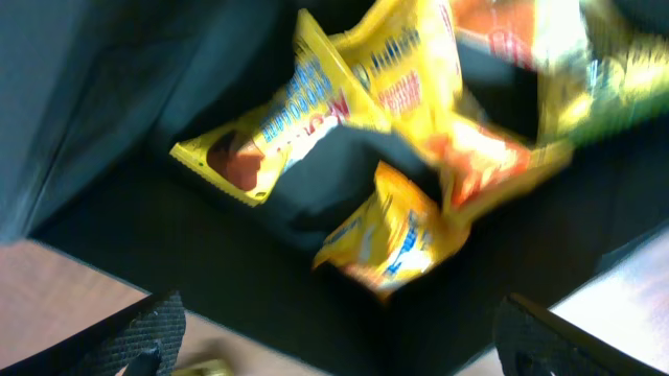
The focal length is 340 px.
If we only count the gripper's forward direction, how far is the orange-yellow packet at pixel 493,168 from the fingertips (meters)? About 0.064 meters.
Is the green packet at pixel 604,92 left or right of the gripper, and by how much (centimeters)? Right: 10.2 centimeters.
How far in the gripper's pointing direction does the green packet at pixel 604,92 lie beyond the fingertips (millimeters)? About 60 millimeters.
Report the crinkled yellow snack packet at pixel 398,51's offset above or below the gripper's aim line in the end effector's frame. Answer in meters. Up: 0.062 meters.
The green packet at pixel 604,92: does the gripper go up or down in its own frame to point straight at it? Up.
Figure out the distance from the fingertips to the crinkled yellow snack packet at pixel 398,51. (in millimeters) About 97 millimeters.
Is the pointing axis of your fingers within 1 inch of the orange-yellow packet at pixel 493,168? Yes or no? No.
